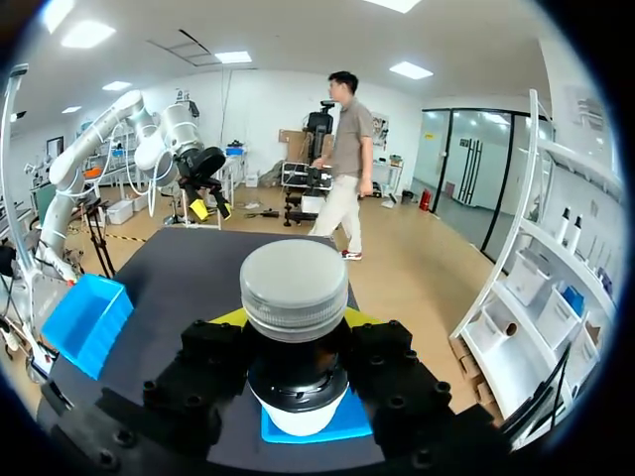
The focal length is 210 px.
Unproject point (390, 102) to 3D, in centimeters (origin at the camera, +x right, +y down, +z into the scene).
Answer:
(183.9, -281.4, 366.5)

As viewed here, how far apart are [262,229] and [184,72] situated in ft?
12.66

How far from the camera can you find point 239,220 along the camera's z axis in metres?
2.60

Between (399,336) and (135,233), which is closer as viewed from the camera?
(399,336)

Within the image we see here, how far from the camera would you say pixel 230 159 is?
2.49m

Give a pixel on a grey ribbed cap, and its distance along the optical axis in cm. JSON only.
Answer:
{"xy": [295, 288], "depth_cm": 7.0}

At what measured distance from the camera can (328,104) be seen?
7.152 feet

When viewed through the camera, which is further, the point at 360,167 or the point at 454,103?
the point at 454,103

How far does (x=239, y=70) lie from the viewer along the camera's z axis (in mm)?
3204

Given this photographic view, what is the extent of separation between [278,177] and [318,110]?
162.0 cm

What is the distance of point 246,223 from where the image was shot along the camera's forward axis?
2.56 metres

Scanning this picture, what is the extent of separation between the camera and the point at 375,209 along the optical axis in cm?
347.0

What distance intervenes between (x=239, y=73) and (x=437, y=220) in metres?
4.87

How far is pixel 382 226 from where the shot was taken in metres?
2.88

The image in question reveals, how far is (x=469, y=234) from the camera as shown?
276.6cm

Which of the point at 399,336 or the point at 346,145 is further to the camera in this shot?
the point at 346,145

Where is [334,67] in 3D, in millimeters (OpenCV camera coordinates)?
(541, -3056, 3002)

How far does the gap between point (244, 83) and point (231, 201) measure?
260.7cm
